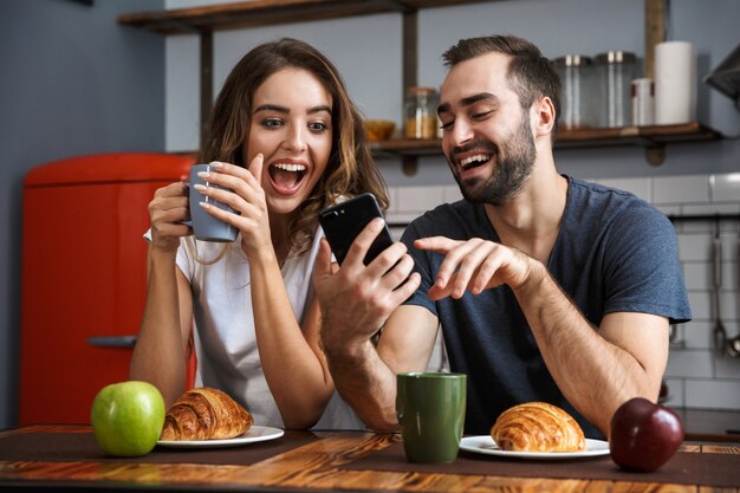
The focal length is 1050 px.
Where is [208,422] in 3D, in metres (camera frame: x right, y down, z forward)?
(-0.23, 0.25, 1.50)

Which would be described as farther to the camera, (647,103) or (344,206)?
(647,103)

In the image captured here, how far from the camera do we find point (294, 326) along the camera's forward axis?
185cm

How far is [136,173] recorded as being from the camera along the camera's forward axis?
345 cm

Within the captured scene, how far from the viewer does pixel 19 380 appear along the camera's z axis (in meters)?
3.67

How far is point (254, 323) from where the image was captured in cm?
187

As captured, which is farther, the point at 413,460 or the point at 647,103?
the point at 647,103

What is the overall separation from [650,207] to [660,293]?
0.24 m

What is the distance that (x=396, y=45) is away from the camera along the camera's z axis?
13.0ft

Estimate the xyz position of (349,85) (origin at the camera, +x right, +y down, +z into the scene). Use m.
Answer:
(-0.08, -0.62, 4.01)

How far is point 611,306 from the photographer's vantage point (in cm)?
182

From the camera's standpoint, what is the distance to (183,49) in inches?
171

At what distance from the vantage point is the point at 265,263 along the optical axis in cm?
182

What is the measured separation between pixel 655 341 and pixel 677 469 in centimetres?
49

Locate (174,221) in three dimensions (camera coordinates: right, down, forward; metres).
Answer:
(-0.33, -0.04, 1.77)

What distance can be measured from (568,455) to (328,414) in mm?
821

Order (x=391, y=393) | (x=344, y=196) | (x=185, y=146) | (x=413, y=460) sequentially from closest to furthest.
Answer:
(x=413, y=460) < (x=391, y=393) < (x=344, y=196) < (x=185, y=146)

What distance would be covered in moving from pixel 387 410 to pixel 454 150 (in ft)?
1.81

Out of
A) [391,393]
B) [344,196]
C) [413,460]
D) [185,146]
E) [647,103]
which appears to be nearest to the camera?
[413,460]

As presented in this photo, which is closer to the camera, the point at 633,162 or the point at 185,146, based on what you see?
the point at 633,162

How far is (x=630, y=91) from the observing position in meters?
3.49

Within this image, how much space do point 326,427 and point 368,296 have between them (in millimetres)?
624

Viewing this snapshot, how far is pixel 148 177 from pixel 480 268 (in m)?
2.13
